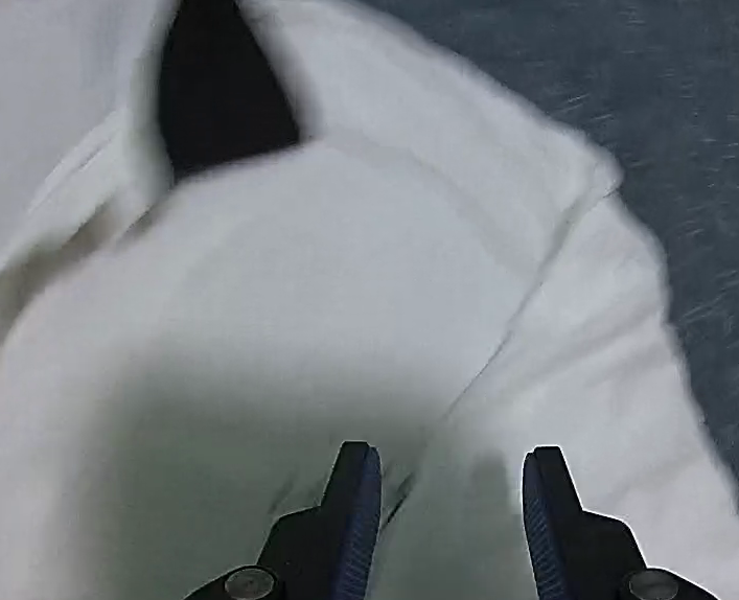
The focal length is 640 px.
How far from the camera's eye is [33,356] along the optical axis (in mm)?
131

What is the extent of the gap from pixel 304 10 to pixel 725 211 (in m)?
0.201

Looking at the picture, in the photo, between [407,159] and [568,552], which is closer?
[568,552]

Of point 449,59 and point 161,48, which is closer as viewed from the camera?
point 161,48

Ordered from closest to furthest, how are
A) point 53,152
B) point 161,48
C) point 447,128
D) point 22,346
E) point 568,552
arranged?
point 568,552 < point 22,346 < point 53,152 < point 161,48 < point 447,128

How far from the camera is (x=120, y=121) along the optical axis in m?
0.161

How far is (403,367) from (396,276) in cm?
2.6

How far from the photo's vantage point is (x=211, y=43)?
0.181 meters

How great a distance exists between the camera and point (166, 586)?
124 mm

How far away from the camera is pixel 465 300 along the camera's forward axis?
0.179 meters

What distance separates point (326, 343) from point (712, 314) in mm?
159

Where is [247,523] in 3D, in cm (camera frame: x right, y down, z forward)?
(-2.8, 5.0, 13.6)

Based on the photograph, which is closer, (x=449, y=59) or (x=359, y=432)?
(x=359, y=432)

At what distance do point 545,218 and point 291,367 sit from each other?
9.7 cm

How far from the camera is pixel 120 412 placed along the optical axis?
0.135 meters

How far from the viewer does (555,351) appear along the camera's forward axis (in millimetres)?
180

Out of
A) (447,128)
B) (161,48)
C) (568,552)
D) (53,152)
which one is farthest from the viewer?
(447,128)

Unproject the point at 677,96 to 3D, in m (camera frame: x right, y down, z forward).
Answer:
(0.153, -0.103, 0.285)

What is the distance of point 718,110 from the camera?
295 mm

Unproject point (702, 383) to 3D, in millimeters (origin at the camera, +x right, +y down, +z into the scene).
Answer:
(121, 31, 211)

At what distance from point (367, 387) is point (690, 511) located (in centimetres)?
11.0

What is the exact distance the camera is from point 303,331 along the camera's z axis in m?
0.160

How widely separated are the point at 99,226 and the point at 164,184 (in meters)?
0.021
